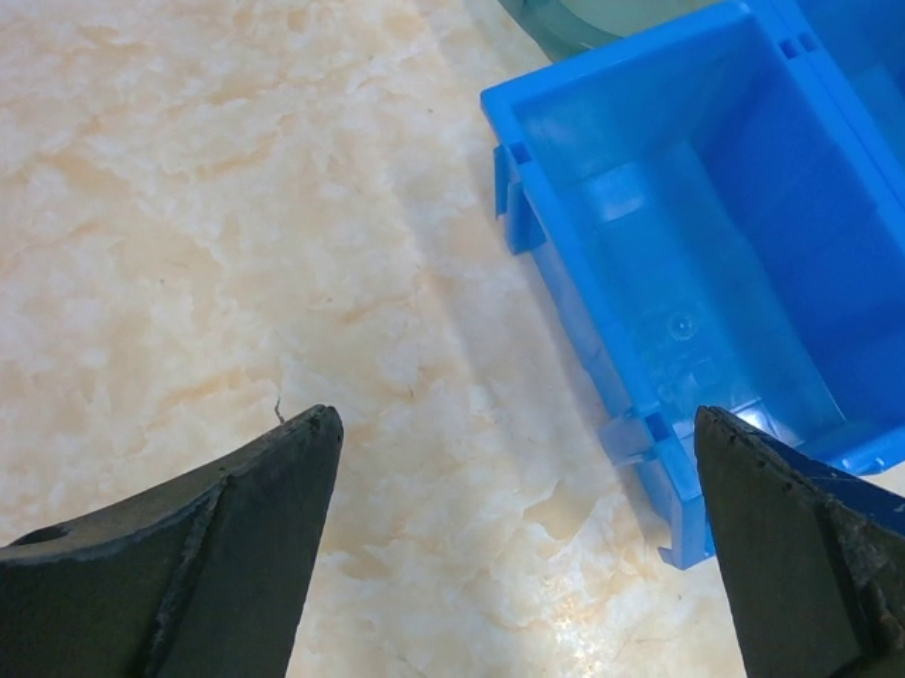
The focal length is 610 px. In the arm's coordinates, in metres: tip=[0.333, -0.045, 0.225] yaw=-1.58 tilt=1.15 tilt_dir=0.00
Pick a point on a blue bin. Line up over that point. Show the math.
Blue bin: at (727, 212)
Spot straight below the gripper: (522, 475)
Error right in the image ≈ 0.131 m
Error up in the image ≈ 0.163 m
Image right, in the arm's axes = (cos(yaw), sin(yaw)) = (cos(-1.58), sin(-1.58)) = (-0.009, -1.000)
Image up, in the arm's axes = (-sin(yaw), cos(yaw)) = (1.000, -0.009)
Move = error right * image right + error up * image up = 0.131 * (-0.009, -1.000) + 0.163 * (1.000, -0.009) = (0.162, -0.132) m
Goal = tip + move = (0.333, -0.045) + (0.162, -0.132) = (0.495, -0.177) m
Length of the move = sqrt(0.162^2 + (-0.132)^2) = 0.209 m
Lined up before moving (within 0.02 m)? 0.209 >= 0.02, so no
